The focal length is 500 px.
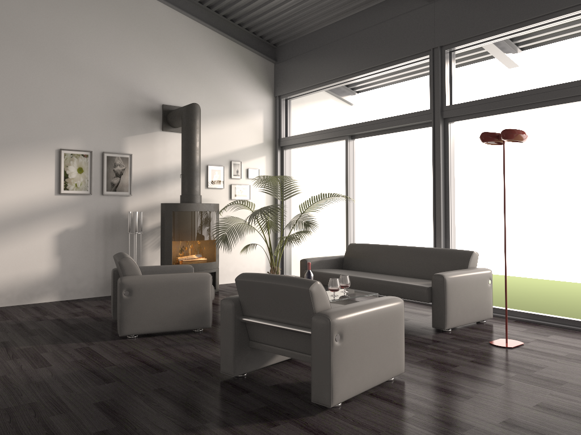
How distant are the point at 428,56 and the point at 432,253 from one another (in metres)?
2.44

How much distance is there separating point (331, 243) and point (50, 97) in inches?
205

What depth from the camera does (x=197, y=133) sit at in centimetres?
686

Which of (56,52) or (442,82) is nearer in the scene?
(442,82)

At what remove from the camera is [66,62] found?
21.2 feet

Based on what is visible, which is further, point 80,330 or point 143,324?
point 80,330

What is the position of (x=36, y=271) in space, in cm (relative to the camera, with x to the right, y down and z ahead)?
(-312, 91, 618)

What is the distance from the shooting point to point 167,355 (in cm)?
389

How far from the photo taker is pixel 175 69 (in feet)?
24.3

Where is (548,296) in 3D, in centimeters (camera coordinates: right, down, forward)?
(339, 129, 659)

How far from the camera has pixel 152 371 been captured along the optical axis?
3.50 meters

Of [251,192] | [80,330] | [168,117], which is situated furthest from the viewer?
[251,192]

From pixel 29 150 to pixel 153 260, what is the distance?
2159 millimetres

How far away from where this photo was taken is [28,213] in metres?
6.14

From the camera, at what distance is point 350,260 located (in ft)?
20.9

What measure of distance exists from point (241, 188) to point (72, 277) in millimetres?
2826

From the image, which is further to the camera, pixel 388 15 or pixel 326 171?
pixel 326 171

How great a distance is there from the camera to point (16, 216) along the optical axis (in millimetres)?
6062

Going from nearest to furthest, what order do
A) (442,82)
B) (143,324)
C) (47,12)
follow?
(143,324)
(442,82)
(47,12)

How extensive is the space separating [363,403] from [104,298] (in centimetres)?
461

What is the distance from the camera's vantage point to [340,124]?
31.0 ft

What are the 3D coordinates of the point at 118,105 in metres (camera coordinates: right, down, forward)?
(-2.34, -1.26, 6.86)

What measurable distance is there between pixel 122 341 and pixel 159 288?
0.54 meters
